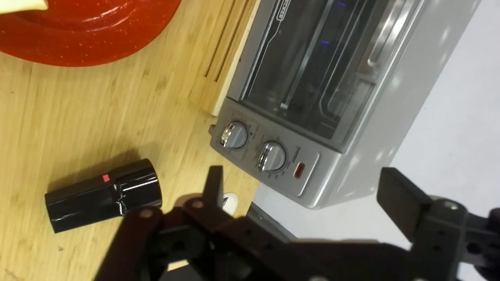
**Judging by the image, how wide do you think the black cup at [103, 194] is?**
approx. 5.9 cm

**What's the camera depth reading for the black cup at [103, 194]?**
approx. 37.7 cm

